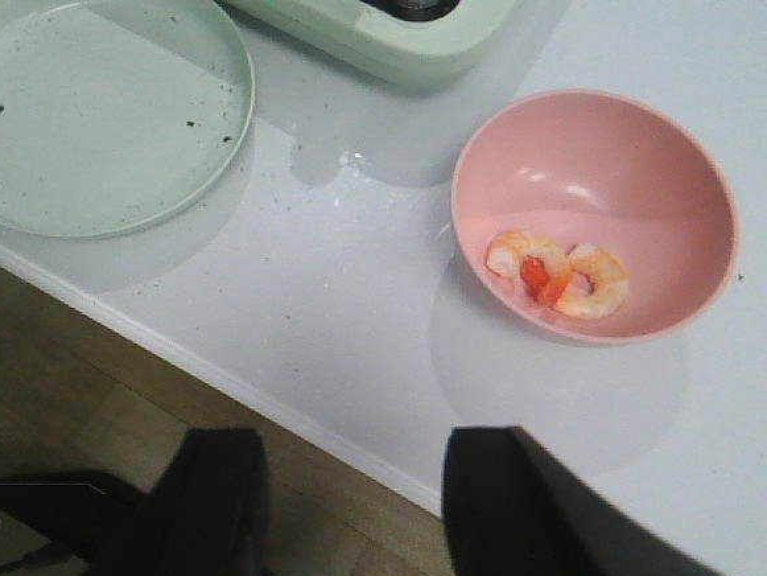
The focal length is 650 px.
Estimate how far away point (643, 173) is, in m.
0.34
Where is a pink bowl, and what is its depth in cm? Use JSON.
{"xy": [572, 165], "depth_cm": 35.8}
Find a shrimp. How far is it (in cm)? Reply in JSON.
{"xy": [603, 271], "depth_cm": 34.5}
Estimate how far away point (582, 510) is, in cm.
8.3
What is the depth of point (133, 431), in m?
1.11
